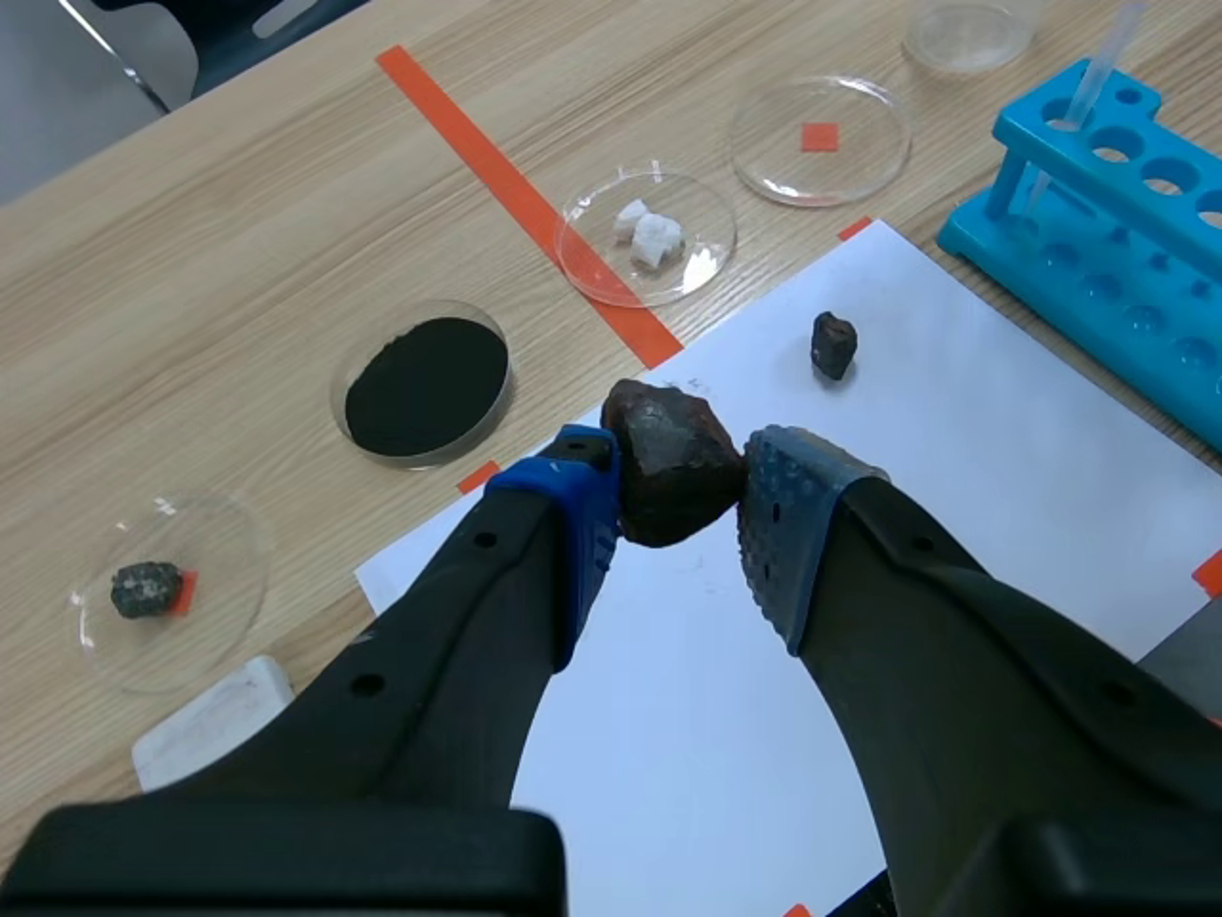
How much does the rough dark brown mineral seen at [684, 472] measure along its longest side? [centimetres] around 3.2 centimetres
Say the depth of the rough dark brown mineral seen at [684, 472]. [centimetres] Looks like 14.4 centimetres.
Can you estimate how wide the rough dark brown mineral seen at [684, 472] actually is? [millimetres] 22 millimetres wide.
